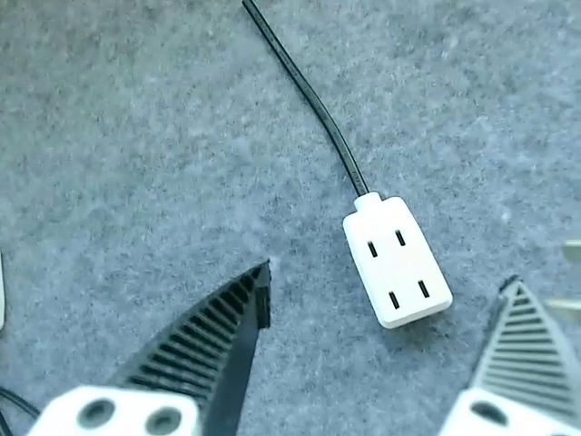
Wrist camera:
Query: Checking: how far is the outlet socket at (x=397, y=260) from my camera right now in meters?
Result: 0.159 metres
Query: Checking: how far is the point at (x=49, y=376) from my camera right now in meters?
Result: 0.214 metres
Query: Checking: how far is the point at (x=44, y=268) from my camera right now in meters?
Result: 0.228 metres
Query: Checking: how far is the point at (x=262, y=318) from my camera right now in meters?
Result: 0.121 metres
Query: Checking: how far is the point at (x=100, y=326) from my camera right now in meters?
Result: 0.212 metres
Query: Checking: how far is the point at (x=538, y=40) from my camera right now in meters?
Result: 0.184 metres
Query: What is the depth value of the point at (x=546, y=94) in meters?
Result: 0.178 metres
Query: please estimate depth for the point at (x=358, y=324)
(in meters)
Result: 0.179 metres
